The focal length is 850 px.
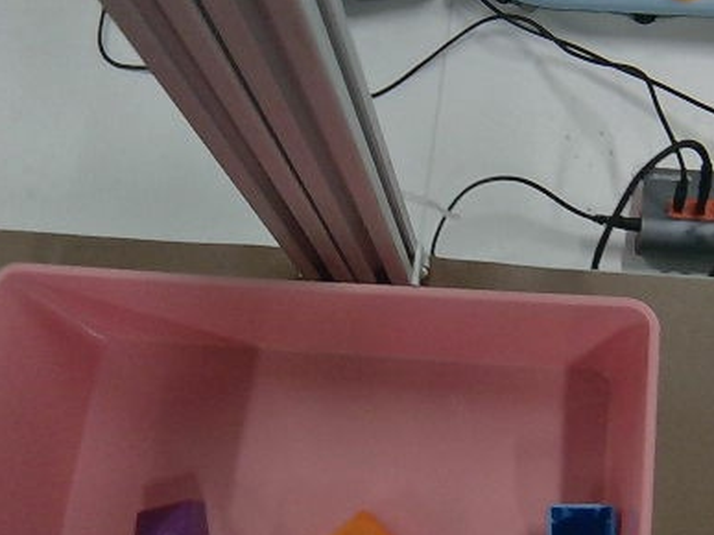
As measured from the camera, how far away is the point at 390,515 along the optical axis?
45.8 centimetres

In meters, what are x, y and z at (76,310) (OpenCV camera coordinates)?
(-0.152, 0.024, 0.480)

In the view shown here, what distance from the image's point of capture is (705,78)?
0.63 meters

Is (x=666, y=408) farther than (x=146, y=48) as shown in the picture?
Yes

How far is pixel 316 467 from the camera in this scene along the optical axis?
0.47 meters

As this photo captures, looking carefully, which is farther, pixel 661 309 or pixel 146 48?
pixel 661 309

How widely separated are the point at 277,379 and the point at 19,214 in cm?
31.4

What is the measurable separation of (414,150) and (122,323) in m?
0.27

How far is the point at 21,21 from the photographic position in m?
0.77

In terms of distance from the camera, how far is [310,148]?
0.33 meters

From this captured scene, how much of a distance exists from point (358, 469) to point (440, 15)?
1.266 feet

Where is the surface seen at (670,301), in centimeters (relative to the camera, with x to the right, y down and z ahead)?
(17.7, 1.9, 46.9)

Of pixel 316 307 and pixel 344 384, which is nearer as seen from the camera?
pixel 316 307

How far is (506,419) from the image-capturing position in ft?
1.52

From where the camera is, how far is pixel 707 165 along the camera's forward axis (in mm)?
531

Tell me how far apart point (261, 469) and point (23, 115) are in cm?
40.6

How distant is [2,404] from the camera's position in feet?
1.45

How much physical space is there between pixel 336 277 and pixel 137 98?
32.6cm

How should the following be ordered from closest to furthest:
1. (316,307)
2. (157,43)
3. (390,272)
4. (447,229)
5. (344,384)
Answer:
(157,43)
(316,307)
(390,272)
(344,384)
(447,229)

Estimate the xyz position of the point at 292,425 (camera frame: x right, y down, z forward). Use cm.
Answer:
(-3.7, 9.0, 48.6)

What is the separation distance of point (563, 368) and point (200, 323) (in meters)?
0.20

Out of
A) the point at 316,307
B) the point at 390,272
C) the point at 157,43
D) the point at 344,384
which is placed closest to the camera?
the point at 157,43

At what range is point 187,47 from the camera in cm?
28.6
